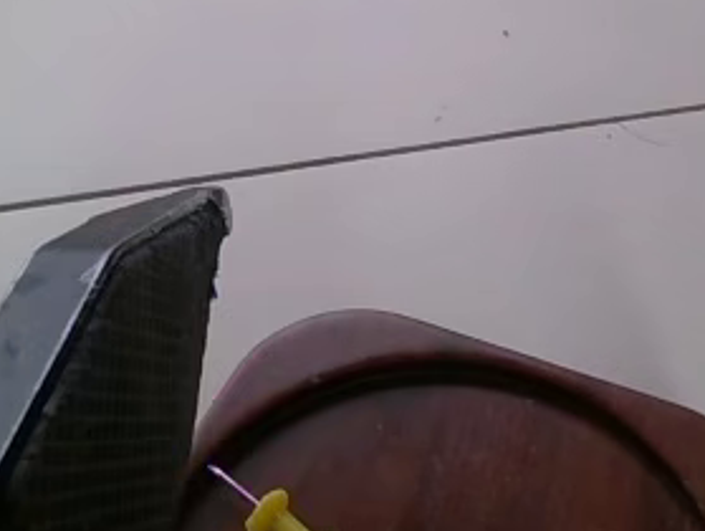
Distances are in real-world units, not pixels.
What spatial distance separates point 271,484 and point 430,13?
5.43 inches

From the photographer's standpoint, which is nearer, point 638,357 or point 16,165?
point 638,357

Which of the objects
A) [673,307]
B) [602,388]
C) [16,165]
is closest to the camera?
[602,388]

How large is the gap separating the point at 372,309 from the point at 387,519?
37 mm

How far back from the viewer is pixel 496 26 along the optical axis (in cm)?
24.9

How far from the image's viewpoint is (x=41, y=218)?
0.221m

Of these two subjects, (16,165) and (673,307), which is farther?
(16,165)

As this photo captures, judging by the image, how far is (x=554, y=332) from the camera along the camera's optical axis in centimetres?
18.9

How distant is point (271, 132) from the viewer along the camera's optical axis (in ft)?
0.761

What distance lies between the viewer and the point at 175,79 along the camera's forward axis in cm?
24.8

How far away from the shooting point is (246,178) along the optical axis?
223mm

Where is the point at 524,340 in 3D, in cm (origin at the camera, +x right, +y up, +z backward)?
(3.3, -1.4, -18.9)

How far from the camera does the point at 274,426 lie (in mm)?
171

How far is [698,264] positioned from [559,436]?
0.055 metres

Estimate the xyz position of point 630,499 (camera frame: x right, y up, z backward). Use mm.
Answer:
(43, -36, -156)

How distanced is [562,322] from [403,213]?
42 millimetres

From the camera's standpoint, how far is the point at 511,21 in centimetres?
24.9

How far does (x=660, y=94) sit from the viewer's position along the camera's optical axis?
0.743ft

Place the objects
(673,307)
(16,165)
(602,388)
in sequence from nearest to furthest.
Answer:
(602,388) < (673,307) < (16,165)

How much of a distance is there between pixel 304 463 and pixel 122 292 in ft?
0.318

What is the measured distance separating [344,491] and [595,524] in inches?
1.54

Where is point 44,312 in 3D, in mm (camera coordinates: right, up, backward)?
(-21, -3, -71)
